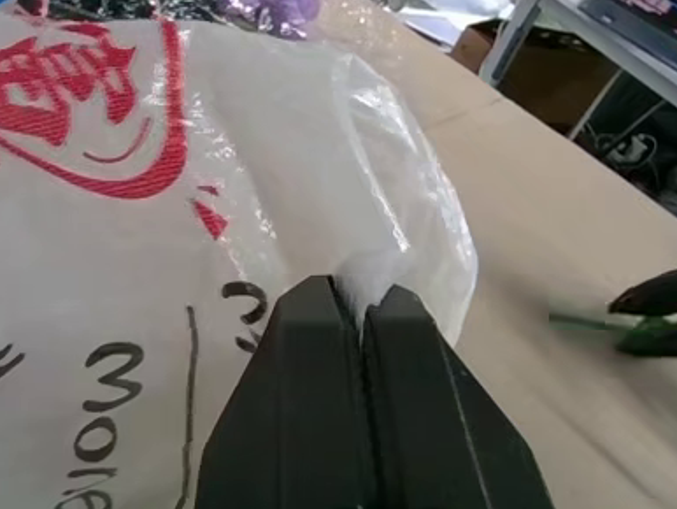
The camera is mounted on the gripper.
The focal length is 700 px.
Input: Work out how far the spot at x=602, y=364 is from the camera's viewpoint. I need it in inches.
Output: 14.7 in
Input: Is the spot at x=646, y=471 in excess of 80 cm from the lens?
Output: nope
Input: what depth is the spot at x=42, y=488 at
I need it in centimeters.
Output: 9.0 cm
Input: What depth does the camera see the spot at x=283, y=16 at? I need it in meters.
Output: 0.443 m
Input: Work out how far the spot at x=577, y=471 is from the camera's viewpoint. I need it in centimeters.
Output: 30.9 cm
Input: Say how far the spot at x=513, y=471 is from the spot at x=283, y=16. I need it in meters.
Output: 0.415 m
